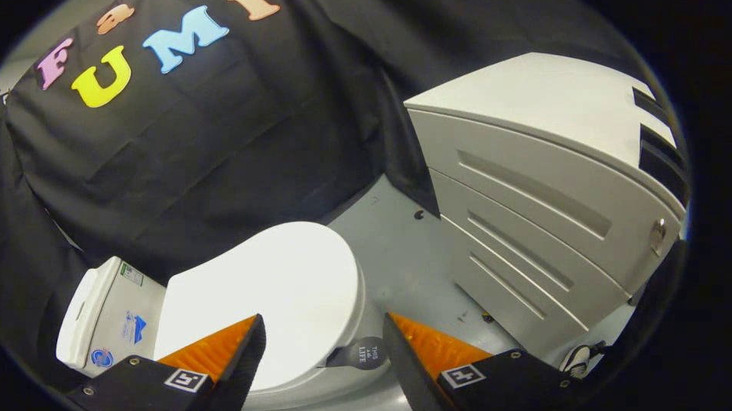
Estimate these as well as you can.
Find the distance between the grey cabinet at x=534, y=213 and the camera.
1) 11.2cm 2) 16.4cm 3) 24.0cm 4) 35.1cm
3
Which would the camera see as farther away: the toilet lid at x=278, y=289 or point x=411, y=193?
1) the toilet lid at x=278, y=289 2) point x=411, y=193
2
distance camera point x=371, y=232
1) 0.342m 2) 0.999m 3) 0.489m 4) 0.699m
2
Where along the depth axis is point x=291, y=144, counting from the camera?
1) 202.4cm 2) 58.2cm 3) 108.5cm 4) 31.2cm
3
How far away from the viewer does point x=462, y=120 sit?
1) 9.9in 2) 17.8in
1
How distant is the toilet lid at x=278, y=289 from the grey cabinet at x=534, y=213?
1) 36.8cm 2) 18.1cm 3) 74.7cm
1
